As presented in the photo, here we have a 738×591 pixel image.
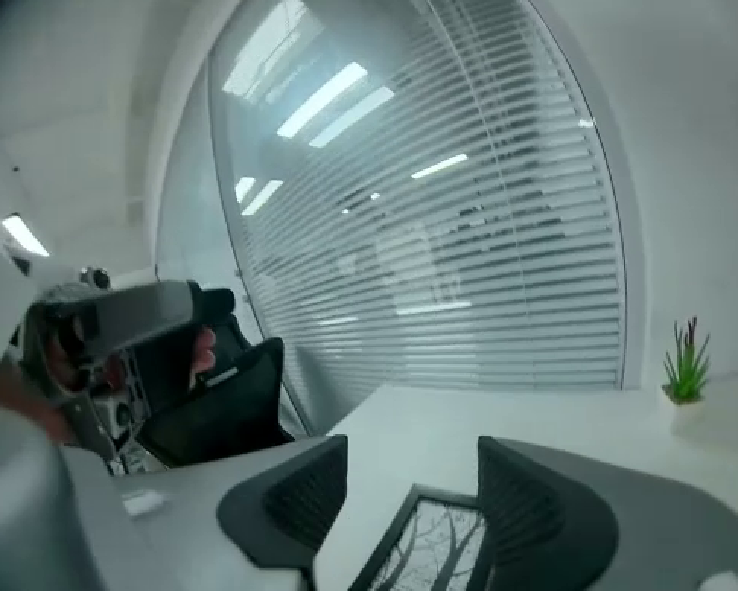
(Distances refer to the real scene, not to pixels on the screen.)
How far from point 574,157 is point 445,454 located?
1.630 feet

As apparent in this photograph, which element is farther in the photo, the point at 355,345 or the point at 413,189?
the point at 355,345

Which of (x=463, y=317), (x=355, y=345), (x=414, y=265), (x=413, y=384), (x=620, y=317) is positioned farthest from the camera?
(x=355, y=345)

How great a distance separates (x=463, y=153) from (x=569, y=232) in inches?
8.84

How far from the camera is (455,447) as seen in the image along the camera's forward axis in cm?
28.0

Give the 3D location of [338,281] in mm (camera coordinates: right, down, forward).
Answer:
(-80, -38, 611)

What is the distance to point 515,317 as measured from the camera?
0.354 m

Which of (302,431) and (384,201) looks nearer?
(384,201)

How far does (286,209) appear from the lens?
0.671 m

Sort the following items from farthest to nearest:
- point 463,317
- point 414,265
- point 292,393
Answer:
point 292,393 → point 414,265 → point 463,317

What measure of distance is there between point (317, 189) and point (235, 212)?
1.653ft

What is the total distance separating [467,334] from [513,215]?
0.776ft

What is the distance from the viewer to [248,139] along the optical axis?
2.346ft

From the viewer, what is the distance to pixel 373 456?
323 mm

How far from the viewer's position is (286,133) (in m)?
0.596

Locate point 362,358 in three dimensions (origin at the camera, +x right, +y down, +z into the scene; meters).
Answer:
(-0.020, 0.176, 0.631)

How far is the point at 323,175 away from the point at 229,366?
0.562 meters

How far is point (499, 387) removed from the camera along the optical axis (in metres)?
0.393

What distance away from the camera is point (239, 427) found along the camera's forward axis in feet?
2.121

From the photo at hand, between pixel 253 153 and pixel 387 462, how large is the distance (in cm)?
95.2

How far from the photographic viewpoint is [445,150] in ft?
1.215

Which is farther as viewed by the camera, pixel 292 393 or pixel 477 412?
pixel 292 393

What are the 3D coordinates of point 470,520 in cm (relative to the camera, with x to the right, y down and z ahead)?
(10.0, 24.0, 16.2)
